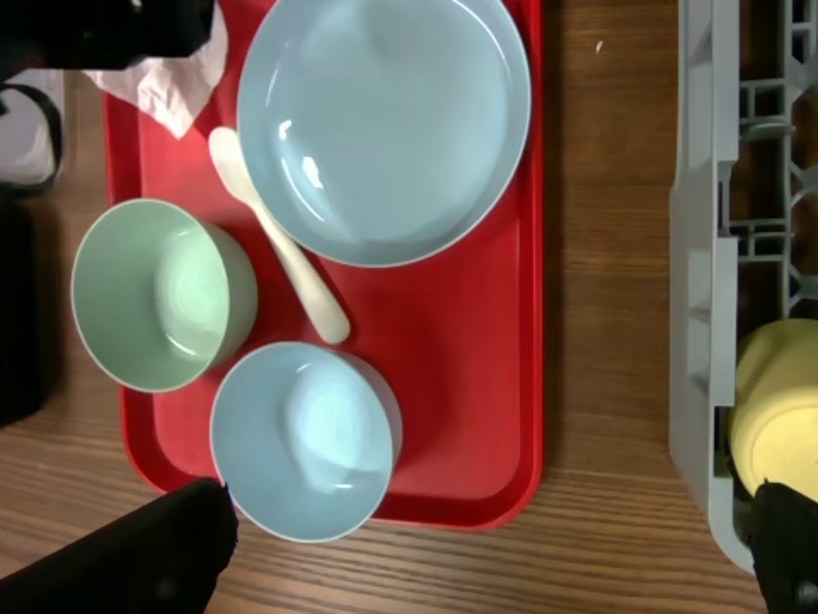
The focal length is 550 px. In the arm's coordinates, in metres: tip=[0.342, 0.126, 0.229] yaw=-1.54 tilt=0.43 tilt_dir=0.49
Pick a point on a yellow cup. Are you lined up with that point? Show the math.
Yellow cup: at (817, 428)
Spot straight below the gripper: (569, 346)
Error right in the picture ≈ 0.097 m
Error up in the picture ≈ -0.015 m
Picture right, in the arm's axes = (cos(yaw), sin(yaw)) = (cos(-1.54), sin(-1.54)) = (0.031, -1.000)
Picture up, in the arm's axes = (-sin(yaw), cos(yaw)) = (1.000, 0.031)
Move = error right * picture right + error up * picture up = 0.097 * (0.031, -1.000) + (-0.015) * (1.000, 0.031) = (-0.012, -0.097) m
New position = tip + move = (0.342, 0.126) + (-0.012, -0.097) = (0.330, 0.029) m
Length of the move = sqrt((-0.012)^2 + (-0.097)^2) = 0.098 m
Lined up (within 0.02 m)? 0.098 >= 0.02, so no
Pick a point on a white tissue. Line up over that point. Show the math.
White tissue: at (164, 86)
Spot straight below the gripper: (569, 346)
Error right in the picture ≈ -0.259 m
Error up in the picture ≈ 0.164 m
Picture right, in the arm's axes = (cos(yaw), sin(yaw)) = (cos(-1.54), sin(-1.54)) = (0.031, -1.000)
Picture up, in the arm's axes = (-sin(yaw), cos(yaw)) = (1.000, 0.031)
Move = error right * picture right + error up * picture up = -0.259 * (0.031, -1.000) + 0.164 * (1.000, 0.031) = (0.156, 0.264) m
New position = tip + move = (0.342, 0.126) + (0.156, 0.264) = (0.498, 0.390) m
Length of the move = sqrt(0.156^2 + 0.264^2) = 0.307 m
Already lined up (within 0.02 m)? 0.307 >= 0.02, so no
